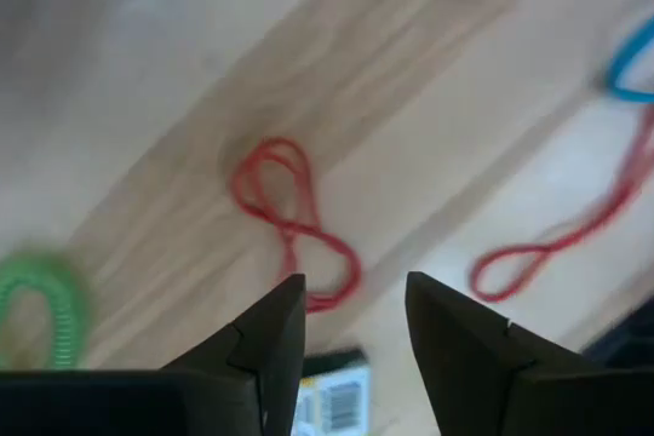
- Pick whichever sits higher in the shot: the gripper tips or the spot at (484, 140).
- The spot at (484, 140) is higher in the shot.
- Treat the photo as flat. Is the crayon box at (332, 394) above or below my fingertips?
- The crayon box at (332, 394) appears below the fingertips in the photo.
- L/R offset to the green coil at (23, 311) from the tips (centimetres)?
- Around 11.2 cm left.
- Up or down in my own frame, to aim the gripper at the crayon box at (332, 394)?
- Go down.
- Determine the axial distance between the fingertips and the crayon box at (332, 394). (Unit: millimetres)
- 40 mm or so.
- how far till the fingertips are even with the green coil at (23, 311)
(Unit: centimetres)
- 1.7 cm or so.
